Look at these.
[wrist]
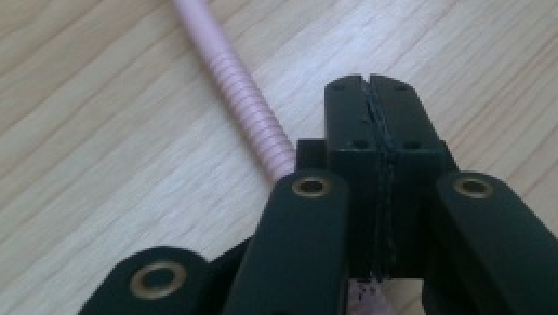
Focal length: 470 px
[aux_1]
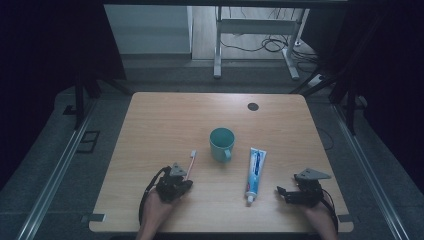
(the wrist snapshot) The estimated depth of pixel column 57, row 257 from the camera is 10.6 centimetres.
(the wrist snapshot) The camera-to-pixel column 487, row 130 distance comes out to 11.4 centimetres.
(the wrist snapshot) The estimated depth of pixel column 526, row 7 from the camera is 12.5 centimetres.
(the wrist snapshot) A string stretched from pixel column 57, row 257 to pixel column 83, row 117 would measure 3.2 centimetres.
